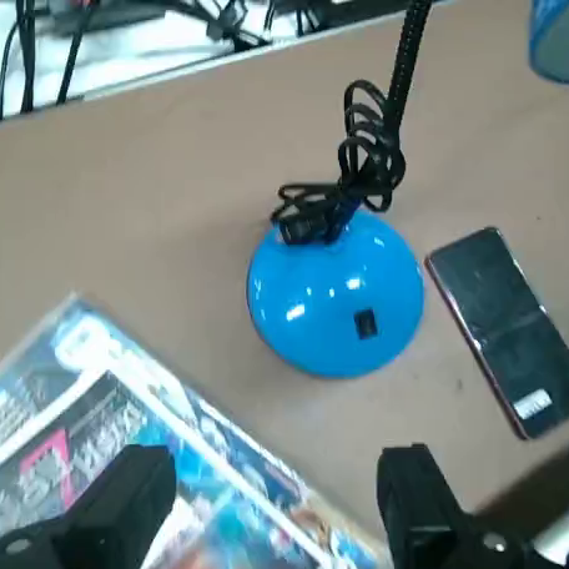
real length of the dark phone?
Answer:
Somewhere around 0.167 meters.
